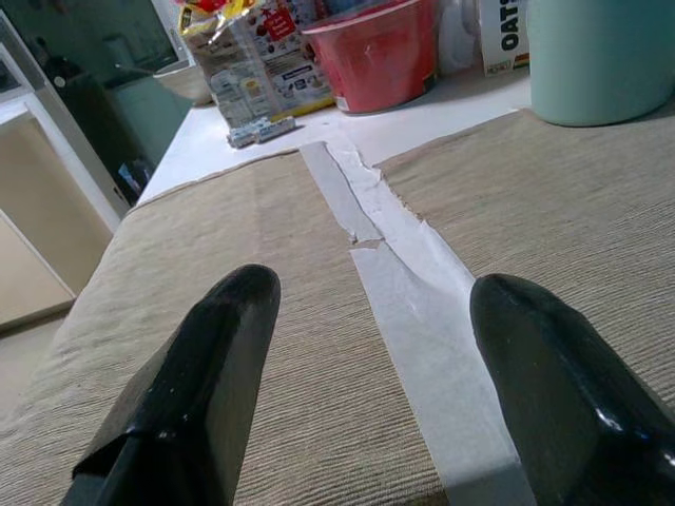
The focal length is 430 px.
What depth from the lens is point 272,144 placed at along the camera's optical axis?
0.402m

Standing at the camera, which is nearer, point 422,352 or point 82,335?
point 422,352

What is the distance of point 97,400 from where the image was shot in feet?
0.579

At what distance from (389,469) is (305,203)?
188 millimetres

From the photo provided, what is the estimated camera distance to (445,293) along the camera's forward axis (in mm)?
172

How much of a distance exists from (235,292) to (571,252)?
13.9 centimetres

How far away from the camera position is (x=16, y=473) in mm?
157

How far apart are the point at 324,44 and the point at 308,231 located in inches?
8.13

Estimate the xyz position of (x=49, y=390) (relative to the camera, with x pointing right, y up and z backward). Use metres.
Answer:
(-0.135, -0.063, -0.191)

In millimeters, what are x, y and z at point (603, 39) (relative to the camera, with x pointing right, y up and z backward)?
(135, 110, -217)

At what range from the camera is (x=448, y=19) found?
0.359 metres

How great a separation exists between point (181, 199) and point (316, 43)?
0.181 m

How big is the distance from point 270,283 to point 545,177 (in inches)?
6.85

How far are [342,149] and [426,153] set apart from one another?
8.2 cm

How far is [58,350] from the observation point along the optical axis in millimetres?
216

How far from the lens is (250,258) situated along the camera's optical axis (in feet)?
0.781

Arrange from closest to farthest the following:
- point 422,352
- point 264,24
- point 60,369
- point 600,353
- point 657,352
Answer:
1. point 600,353
2. point 657,352
3. point 422,352
4. point 60,369
5. point 264,24

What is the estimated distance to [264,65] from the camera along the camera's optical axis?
430mm

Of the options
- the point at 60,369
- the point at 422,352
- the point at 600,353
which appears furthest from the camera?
the point at 60,369

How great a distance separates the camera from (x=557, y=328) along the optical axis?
7.1 cm

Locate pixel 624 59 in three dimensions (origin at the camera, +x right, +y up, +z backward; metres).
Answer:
(0.148, 0.102, -0.220)

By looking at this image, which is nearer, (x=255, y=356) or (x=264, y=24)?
(x=255, y=356)
